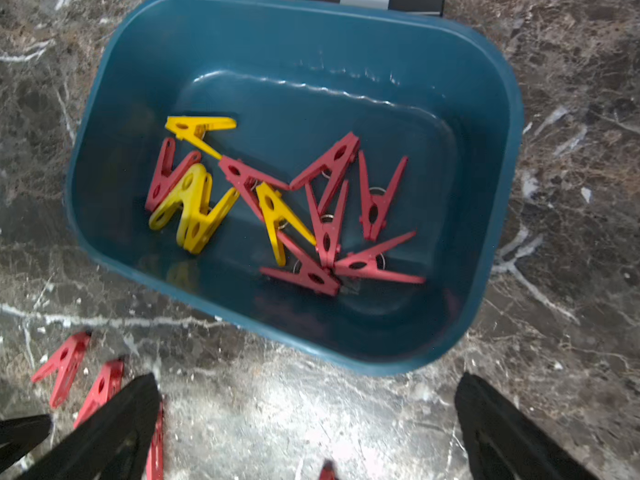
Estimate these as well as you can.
### I'm curious how wide the teal storage box is.
The teal storage box: about 165 millimeters.

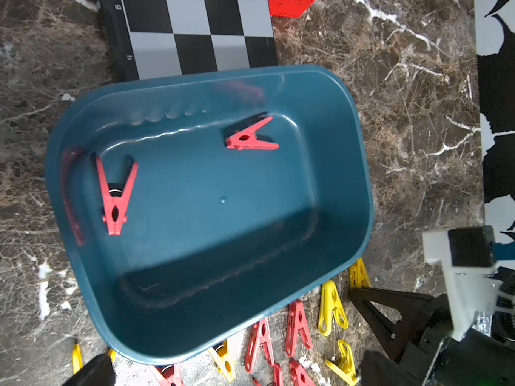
### I'm curious how wide the storage box is.
The storage box: about 164 millimeters.

